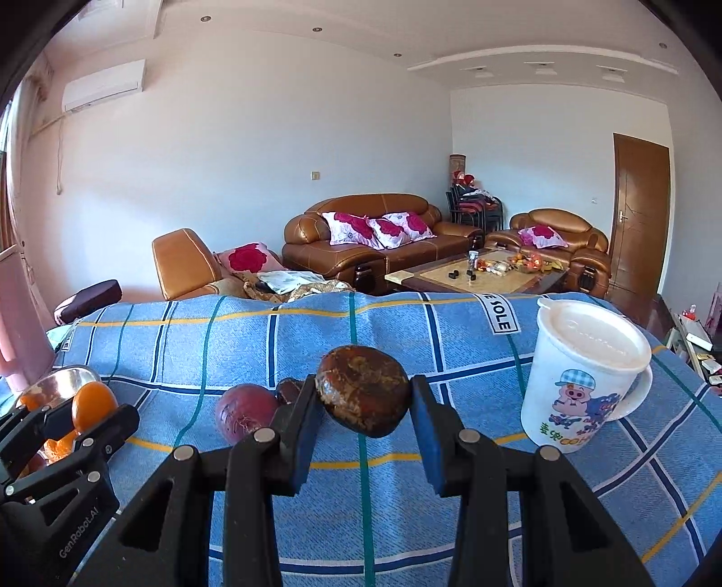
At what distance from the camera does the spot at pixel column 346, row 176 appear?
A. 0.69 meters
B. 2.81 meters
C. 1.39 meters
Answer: B
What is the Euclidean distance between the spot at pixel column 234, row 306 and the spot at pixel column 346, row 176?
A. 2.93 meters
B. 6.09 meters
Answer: A
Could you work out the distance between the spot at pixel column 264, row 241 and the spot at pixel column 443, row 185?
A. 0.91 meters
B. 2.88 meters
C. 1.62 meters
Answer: B
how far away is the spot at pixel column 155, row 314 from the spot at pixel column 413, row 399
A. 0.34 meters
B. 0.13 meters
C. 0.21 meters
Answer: A
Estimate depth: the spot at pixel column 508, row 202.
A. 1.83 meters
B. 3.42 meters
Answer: B
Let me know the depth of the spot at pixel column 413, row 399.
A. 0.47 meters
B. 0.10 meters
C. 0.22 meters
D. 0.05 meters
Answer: B
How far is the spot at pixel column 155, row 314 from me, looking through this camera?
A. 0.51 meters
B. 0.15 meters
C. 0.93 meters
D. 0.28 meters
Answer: D
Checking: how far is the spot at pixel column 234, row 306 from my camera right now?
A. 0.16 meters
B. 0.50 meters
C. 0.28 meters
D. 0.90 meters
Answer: C
